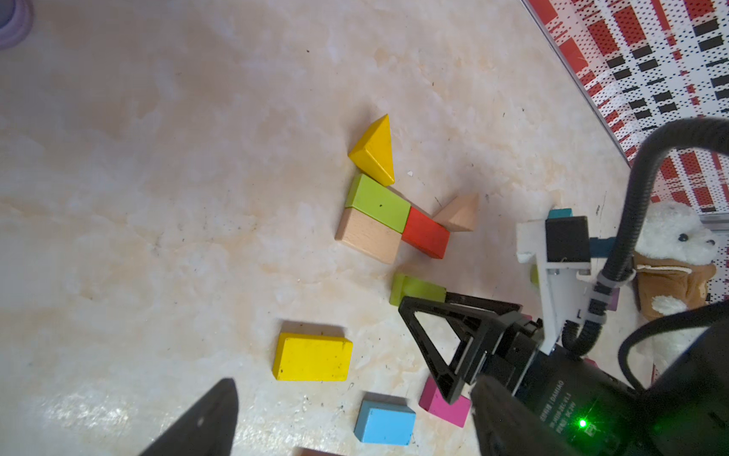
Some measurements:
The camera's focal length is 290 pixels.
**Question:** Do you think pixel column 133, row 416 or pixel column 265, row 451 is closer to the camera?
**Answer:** pixel column 133, row 416

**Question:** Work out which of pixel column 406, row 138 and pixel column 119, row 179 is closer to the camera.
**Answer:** pixel column 119, row 179

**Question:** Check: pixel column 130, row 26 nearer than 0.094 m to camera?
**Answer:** nope

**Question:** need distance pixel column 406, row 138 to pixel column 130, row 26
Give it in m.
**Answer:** around 0.229 m

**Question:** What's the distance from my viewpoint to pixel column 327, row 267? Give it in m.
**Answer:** around 0.248 m

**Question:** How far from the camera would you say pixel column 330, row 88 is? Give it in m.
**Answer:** around 0.255 m

